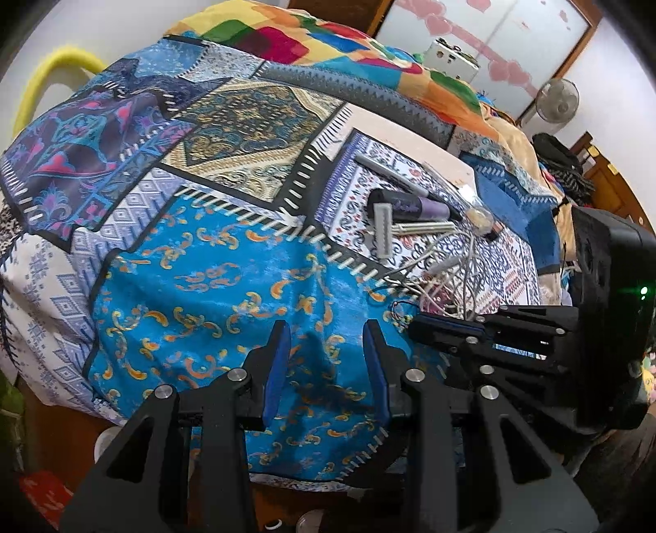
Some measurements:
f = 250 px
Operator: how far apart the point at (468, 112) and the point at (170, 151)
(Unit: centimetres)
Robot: The distance is about 52.7 cm.
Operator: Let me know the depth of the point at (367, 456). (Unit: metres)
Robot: Its depth is about 0.179 m.
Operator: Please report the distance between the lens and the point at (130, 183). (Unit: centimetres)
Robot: Roughly 15.9 cm.
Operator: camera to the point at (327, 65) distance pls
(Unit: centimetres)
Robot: 37.5 cm from the camera.
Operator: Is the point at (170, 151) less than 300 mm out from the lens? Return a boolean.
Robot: True
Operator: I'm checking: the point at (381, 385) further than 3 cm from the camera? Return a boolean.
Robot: True
